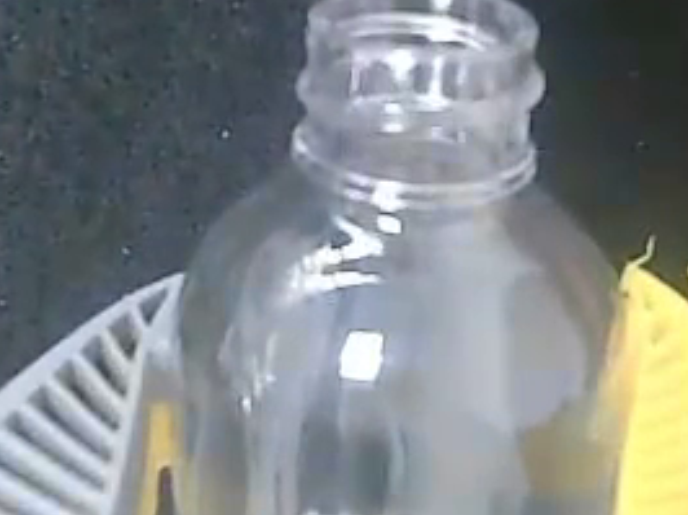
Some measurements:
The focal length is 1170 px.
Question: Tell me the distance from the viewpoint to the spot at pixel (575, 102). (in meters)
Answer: About 0.172 m from the camera.

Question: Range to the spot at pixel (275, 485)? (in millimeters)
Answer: Close to 108 mm.

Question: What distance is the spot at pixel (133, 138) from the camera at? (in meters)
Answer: 0.174 m, roughly.

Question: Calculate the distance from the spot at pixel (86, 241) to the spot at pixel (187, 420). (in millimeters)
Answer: They're about 72 mm apart.

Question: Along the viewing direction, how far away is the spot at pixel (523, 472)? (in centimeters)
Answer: Estimated at 10.5 cm.

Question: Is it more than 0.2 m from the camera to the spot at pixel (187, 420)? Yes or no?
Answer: No

